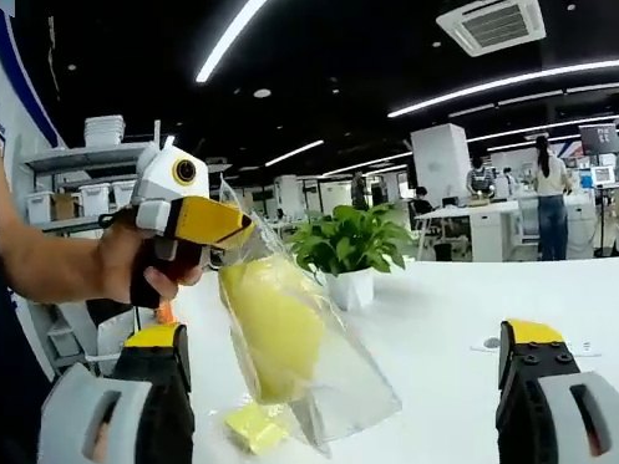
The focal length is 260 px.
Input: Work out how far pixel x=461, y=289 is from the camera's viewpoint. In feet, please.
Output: 2.4 ft
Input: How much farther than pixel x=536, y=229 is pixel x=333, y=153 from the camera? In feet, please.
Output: 11.1 ft
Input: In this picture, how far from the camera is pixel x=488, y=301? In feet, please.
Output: 1.9 ft
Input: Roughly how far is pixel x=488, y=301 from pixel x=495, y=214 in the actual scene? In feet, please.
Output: 8.1 ft
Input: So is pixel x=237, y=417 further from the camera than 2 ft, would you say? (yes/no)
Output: no
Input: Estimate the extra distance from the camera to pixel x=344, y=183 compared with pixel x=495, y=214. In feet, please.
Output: 10.2 ft
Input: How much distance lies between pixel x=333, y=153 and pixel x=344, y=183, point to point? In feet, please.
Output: 2.3 ft
